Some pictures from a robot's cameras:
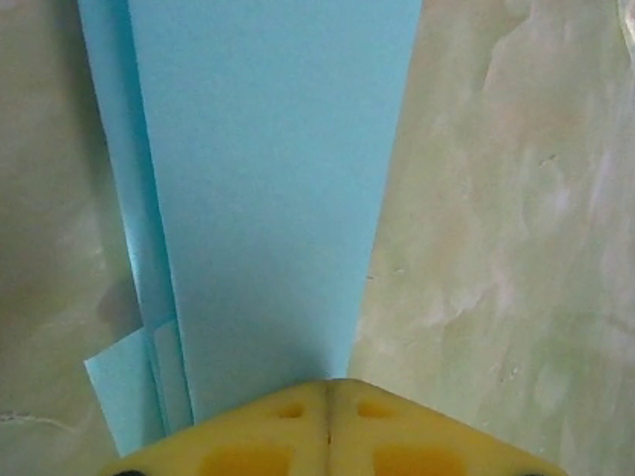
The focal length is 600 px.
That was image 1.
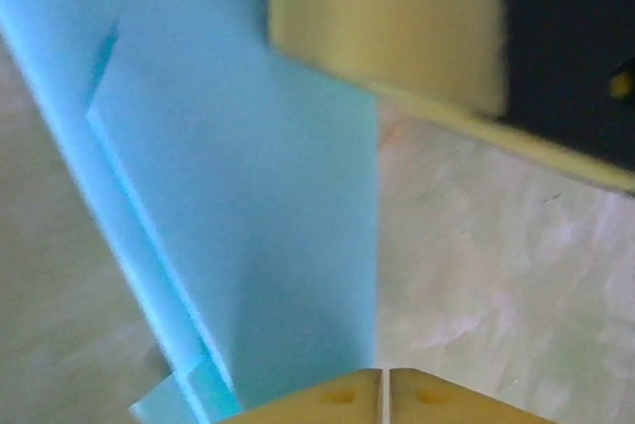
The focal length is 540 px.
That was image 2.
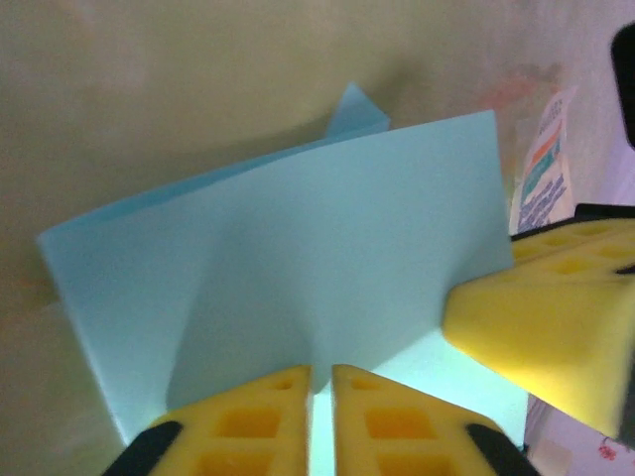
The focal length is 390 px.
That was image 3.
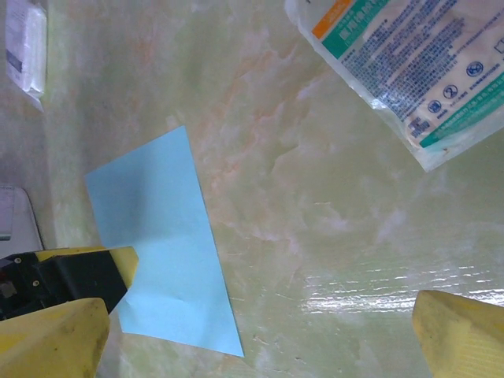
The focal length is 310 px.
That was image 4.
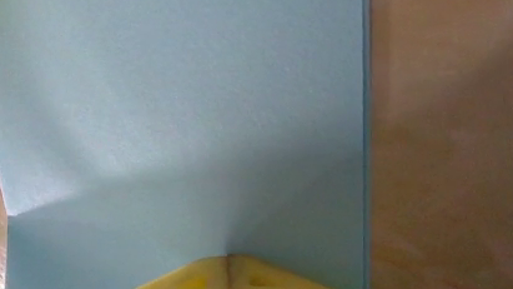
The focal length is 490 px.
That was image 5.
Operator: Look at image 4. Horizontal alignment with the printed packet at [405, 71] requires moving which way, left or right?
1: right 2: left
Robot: 1
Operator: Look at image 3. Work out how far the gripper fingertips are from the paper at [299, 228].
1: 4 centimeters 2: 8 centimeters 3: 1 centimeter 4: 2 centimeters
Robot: 1
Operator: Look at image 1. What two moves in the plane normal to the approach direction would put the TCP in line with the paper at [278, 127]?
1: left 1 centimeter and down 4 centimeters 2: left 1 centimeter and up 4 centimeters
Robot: 2
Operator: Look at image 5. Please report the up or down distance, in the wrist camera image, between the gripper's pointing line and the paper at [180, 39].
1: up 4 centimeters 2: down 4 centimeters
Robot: 1
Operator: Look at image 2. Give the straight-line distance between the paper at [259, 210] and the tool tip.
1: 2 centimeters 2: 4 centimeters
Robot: 2
